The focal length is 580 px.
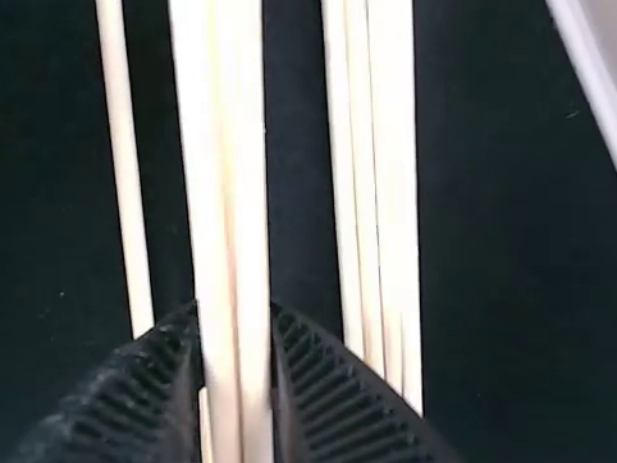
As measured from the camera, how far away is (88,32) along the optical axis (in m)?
0.145

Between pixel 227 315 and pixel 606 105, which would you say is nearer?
pixel 227 315

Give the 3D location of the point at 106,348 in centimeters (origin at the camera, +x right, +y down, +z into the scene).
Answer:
(-5.7, 3.3, 16.2)

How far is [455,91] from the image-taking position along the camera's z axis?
0.526ft

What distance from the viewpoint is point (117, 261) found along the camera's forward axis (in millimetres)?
158

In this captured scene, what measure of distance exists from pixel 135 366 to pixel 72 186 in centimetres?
6.8

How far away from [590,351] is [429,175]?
0.078 metres

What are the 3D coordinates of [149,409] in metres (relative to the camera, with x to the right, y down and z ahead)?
(-0.027, 0.030, 0.096)

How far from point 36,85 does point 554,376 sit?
0.565 ft

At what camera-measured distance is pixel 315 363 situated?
11.1cm

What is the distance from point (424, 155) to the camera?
16.4 cm

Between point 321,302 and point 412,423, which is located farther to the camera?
point 321,302

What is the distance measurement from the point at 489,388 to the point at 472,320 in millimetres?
24

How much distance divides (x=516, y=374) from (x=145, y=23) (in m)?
0.148

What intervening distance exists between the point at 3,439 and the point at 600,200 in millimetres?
187

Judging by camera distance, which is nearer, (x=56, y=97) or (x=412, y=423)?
(x=412, y=423)

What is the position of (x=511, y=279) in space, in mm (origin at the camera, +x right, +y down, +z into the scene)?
(60, 14, 176)

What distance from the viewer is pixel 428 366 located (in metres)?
0.179

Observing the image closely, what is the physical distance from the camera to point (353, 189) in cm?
16.1

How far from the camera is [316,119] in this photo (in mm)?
156

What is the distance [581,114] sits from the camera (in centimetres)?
16.8
